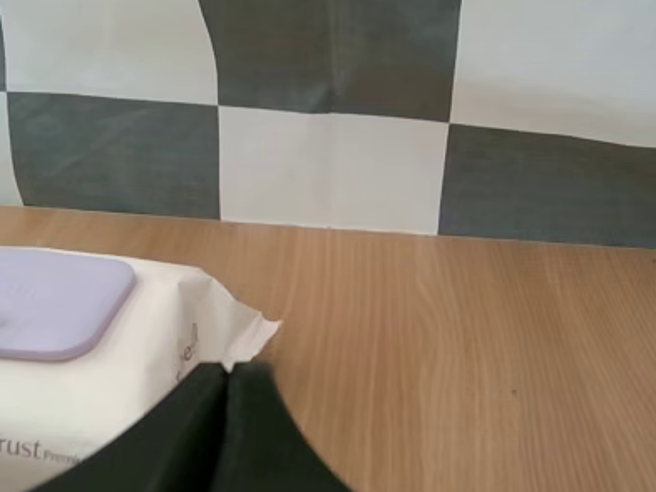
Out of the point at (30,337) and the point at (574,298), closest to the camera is the point at (30,337).
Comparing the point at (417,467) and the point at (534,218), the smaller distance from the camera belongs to the point at (417,467).
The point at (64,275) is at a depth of 273 mm.
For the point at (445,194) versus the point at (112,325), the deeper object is the point at (445,194).
